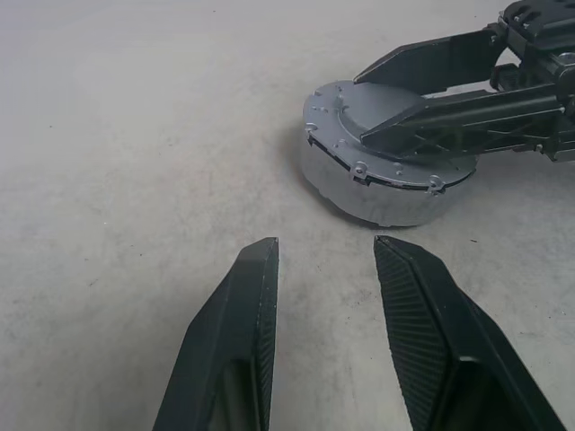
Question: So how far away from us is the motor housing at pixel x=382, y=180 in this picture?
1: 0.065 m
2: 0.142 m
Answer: 2

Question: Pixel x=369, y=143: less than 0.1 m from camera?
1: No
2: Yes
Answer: 1

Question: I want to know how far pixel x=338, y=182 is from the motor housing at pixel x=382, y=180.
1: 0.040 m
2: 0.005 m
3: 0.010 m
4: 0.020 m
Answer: 4

